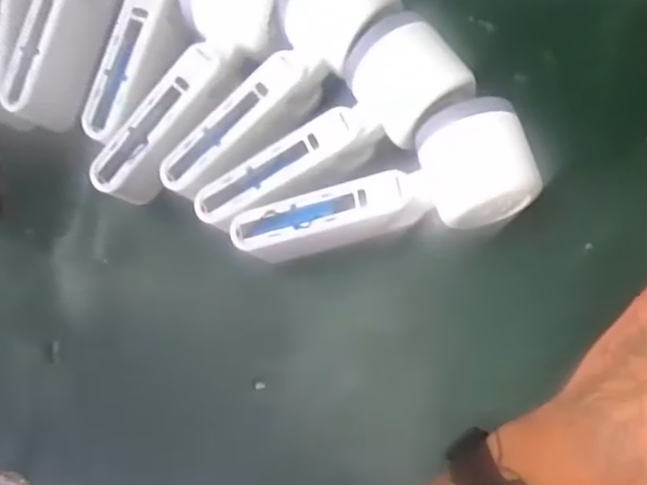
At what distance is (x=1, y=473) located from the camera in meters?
0.417

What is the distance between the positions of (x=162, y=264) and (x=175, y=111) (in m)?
0.089

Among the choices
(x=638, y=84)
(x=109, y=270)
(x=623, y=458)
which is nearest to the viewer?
(x=623, y=458)

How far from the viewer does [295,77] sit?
400 mm

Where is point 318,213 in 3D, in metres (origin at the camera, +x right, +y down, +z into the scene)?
(-0.001, -0.015, 0.374)

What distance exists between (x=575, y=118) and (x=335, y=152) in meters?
0.142

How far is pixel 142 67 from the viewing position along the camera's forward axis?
0.413 m

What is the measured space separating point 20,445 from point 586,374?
1.056 feet

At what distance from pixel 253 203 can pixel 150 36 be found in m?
0.115

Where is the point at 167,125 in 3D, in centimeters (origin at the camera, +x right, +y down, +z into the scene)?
(-8.5, -6.5, 41.2)

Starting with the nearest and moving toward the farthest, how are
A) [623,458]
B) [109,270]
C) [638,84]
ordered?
1. [623,458]
2. [638,84]
3. [109,270]

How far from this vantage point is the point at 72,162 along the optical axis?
467mm

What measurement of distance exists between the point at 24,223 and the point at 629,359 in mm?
368

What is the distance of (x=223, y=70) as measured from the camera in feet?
1.370

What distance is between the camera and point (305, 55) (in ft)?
1.308

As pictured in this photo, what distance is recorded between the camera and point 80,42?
45.5 cm

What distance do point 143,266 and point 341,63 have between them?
0.166 metres

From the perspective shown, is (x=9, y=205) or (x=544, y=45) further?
(x=9, y=205)

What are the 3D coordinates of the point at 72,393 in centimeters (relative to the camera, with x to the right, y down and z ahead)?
(-14.2, 8.8, 41.7)

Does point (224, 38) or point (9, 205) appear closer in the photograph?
point (224, 38)

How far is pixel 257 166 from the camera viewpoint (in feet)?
1.273

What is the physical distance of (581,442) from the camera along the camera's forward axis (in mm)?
272

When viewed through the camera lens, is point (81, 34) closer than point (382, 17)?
No
